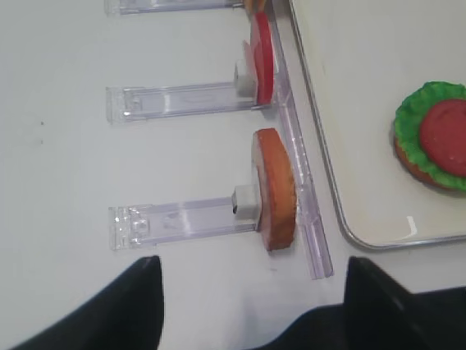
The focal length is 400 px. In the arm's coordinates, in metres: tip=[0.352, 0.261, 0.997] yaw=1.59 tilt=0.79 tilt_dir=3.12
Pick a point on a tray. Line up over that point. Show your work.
Tray: at (392, 45)
Spot straight below the gripper: (242, 326)
Gap right in the image ~ 0.167 m
Gap up in the image ~ 0.292 m
Image right, in the arm's axes = (cos(yaw), sin(yaw)) = (cos(1.59), sin(1.59)) = (-0.019, 1.000)
Image up, in the arm's axes = (-sin(yaw), cos(yaw)) = (-1.000, -0.019)
Move = gap right * image right + gap up * image up = 0.167 * (-0.019, 1.000) + 0.292 * (-1.000, -0.019) = (-0.295, 0.161) m
Target = tip + move = (0.352, 0.261) + (-0.295, 0.161) = (0.057, 0.422) m
Length of the move = sqrt((-0.295)**2 + 0.161**2) = 0.336 m
Already lined up (within 0.02 m)? 0.336 >= 0.02, so no
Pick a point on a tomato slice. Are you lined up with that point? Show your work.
Tomato slice: at (463, 137)
Spot straight below the gripper: (242, 326)
Gap right in the image ~ 0.204 m
Gap up in the image ~ 0.161 m
Image right, in the arm's axes = (cos(yaw), sin(yaw)) = (cos(1.59), sin(1.59)) = (-0.019, 1.000)
Image up, in the arm's axes = (-sin(yaw), cos(yaw)) = (-1.000, -0.019)
Move = gap right * image right + gap up * image up = 0.204 * (-0.019, 1.000) + 0.161 * (-1.000, -0.019) = (-0.165, 0.201) m
Target = tip + move = (0.352, 0.261) + (-0.165, 0.201) = (0.187, 0.462) m
Length of the move = sqrt((-0.165)**2 + 0.201**2) = 0.260 m
Lined up (within 0.02 m)? 0.260 >= 0.02, so no
